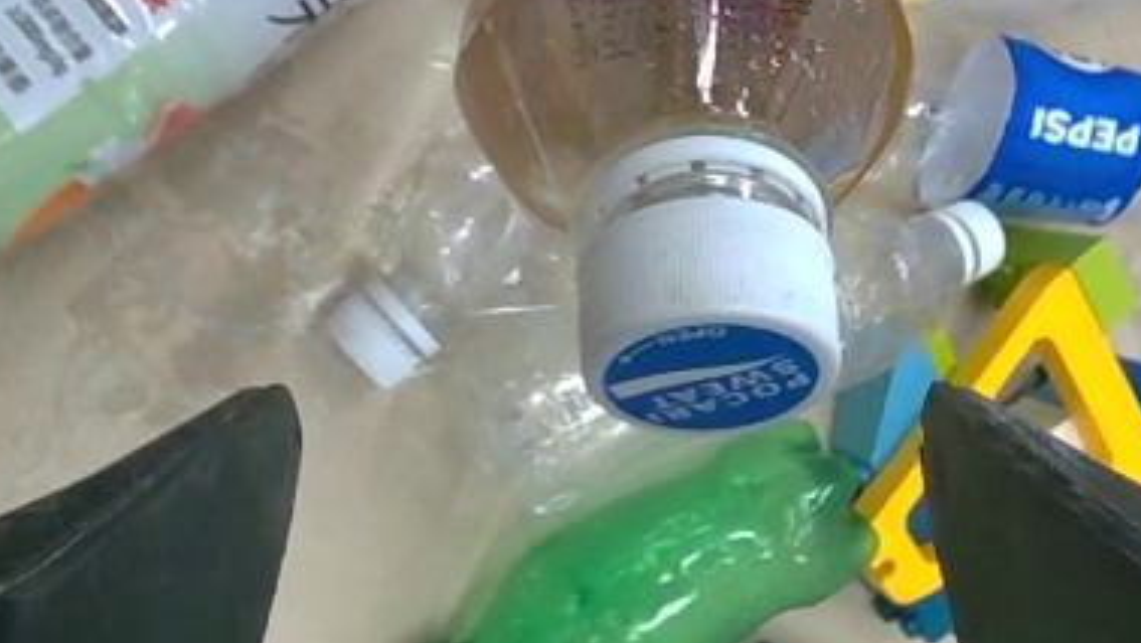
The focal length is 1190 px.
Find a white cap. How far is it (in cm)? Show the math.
Location: (710, 330)
Opposite edges: (704, 136), (713, 429)
Span in the image = √((713 − 704)² + (429 − 136)²) = 293 px
Real span ≈ 3.4 cm
Depth = focal length × real span / span in the image = 1190 × 3.4 / 293 = 13.8 cm
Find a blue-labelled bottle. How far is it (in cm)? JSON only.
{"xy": [1054, 137], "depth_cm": 44.1}
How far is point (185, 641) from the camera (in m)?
0.110
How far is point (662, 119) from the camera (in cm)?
14.2
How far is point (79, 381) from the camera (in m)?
0.346
